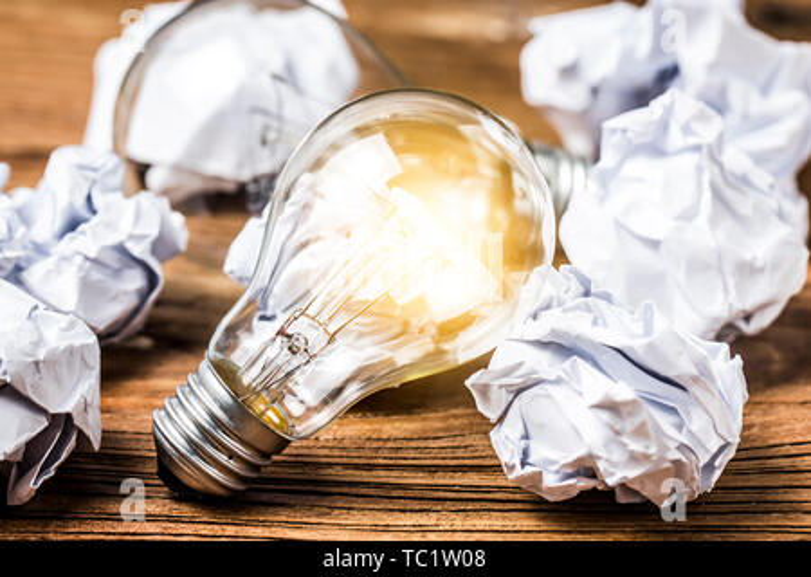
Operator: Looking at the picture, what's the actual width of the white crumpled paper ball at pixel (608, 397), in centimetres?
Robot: 5.6 cm.
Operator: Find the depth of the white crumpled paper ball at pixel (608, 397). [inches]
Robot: 13.5 in.
